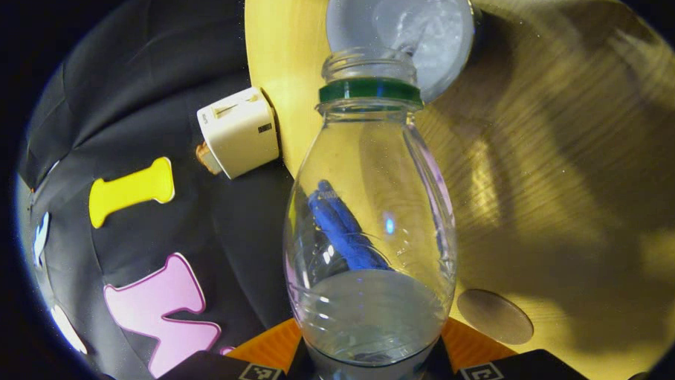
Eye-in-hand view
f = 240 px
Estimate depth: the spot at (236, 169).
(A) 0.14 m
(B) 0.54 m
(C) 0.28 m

B

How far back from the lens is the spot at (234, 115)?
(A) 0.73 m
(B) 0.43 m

B

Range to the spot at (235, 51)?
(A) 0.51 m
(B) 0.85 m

A

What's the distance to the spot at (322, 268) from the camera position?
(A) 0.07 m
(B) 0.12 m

A

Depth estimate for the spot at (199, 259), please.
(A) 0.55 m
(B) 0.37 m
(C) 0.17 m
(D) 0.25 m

B

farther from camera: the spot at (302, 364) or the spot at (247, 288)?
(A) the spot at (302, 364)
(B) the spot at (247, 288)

B

